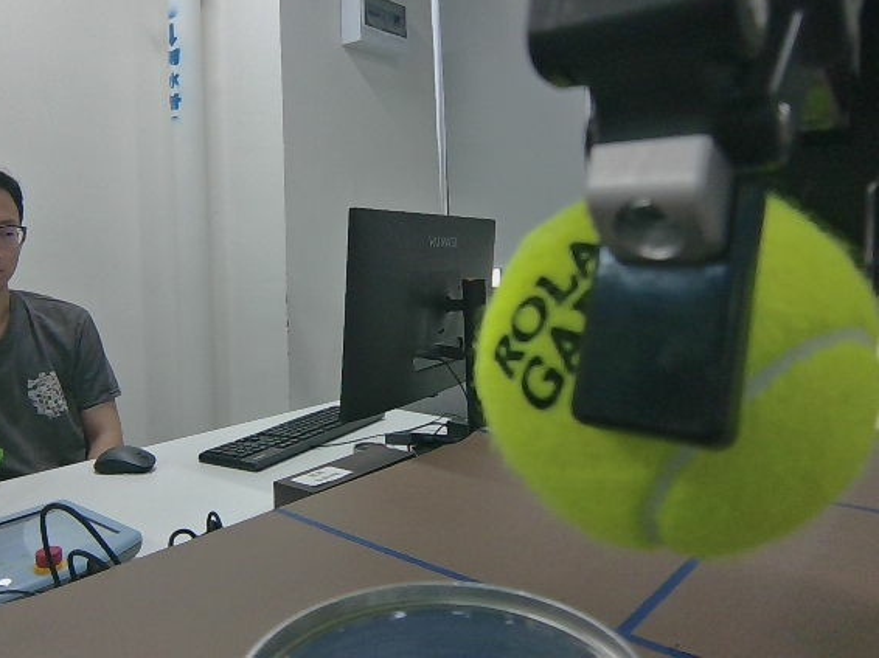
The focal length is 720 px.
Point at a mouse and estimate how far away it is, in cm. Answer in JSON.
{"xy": [121, 460], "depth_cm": 126.0}
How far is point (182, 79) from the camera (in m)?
2.476
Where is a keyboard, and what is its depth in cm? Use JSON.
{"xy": [300, 433], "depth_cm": 144.8}
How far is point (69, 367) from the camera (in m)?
1.559
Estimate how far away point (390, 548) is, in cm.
68.8
